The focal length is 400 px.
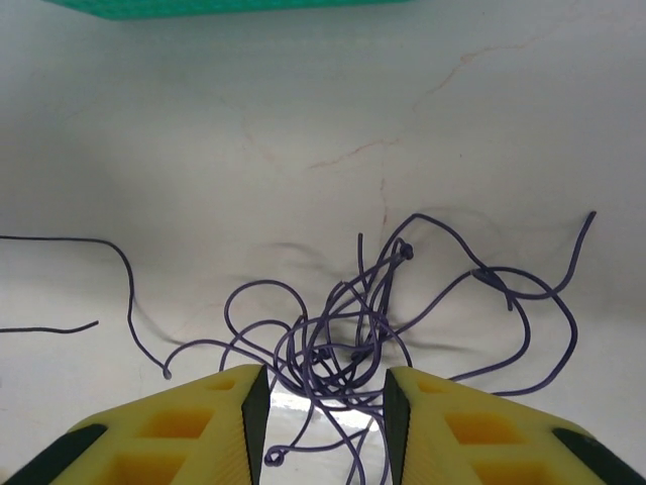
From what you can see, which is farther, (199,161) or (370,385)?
(199,161)

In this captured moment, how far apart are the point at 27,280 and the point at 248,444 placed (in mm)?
256

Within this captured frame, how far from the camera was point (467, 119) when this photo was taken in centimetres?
16.7

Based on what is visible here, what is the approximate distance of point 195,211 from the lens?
0.213 meters

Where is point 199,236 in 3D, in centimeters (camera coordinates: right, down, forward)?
(-6.5, -0.3, 21.2)

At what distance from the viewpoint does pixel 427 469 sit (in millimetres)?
59

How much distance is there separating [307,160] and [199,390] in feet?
0.441

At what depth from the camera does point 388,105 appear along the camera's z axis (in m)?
0.178

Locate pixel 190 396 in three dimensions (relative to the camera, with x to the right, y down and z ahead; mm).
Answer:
(-24, 29, 74)

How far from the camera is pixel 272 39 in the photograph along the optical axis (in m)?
0.198

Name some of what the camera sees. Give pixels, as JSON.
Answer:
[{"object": "long dark strand", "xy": [62, 239]}]

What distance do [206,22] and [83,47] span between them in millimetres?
90

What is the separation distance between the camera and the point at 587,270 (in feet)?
0.496

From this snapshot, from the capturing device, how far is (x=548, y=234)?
0.156 m

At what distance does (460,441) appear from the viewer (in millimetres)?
70

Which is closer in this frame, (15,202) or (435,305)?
(435,305)

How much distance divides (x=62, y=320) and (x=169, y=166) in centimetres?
12.3

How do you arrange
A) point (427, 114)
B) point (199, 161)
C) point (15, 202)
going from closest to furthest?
point (427, 114), point (199, 161), point (15, 202)
